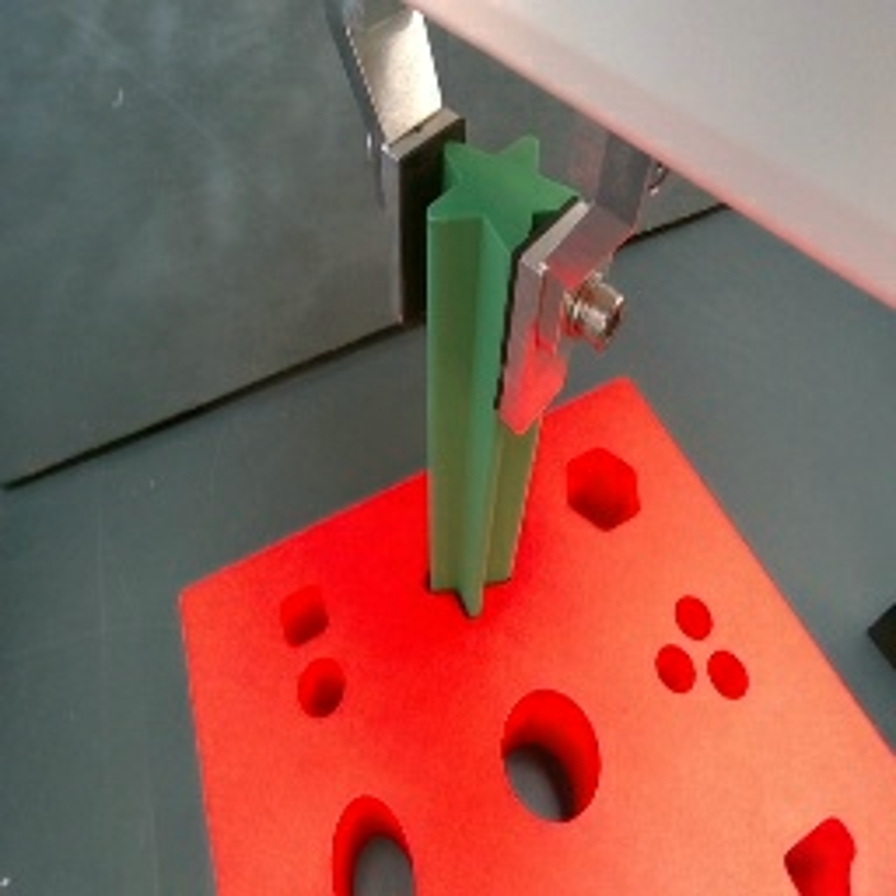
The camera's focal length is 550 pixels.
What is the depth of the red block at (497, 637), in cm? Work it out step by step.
True size ≈ 25.2 cm
Edges: (183, 637), (810, 637)
Size in pixels = 810 − 183 = 627 px
Distance = focal length × true size / size in pixels = 550 × 25.2 / 627 = 22.1 cm
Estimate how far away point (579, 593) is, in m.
0.23
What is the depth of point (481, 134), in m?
0.37
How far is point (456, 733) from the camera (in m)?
0.20
